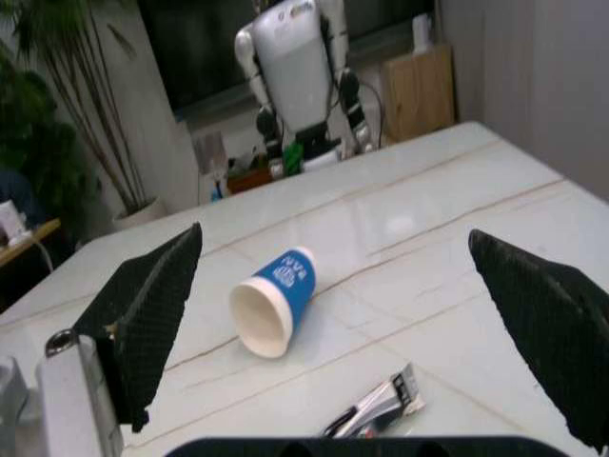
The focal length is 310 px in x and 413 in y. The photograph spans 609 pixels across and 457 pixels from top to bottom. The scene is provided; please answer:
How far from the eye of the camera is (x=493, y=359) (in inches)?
12.46

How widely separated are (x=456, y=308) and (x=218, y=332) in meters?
0.344

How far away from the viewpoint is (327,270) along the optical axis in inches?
20.56

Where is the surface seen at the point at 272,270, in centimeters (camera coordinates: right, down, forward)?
(-4.0, 4.3, 41.4)

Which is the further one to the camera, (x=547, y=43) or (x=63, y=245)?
(x=63, y=245)

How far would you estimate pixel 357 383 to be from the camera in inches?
13.52

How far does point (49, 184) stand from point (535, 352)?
3.067 metres

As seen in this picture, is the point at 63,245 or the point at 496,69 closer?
the point at 496,69

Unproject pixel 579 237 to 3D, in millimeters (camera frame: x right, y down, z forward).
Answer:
(370, 10, 407)

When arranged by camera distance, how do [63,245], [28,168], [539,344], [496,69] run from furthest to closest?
[28,168]
[63,245]
[496,69]
[539,344]

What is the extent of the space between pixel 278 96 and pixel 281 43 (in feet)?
0.385

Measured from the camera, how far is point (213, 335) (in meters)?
0.483

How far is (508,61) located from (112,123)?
2.760 meters

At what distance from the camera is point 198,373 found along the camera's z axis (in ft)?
1.411

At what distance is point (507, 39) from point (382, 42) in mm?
1254

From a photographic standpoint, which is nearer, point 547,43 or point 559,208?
point 559,208

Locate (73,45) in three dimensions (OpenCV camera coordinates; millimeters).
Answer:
(-1585, -945, 2116)

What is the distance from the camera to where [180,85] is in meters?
2.323

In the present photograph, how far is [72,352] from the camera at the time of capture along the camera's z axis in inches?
2.59

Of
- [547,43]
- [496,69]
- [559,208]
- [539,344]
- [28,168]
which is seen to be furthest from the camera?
[28,168]

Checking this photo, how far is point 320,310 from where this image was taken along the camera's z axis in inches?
17.84

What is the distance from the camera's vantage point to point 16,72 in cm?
207.9

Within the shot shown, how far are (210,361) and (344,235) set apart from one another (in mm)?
295
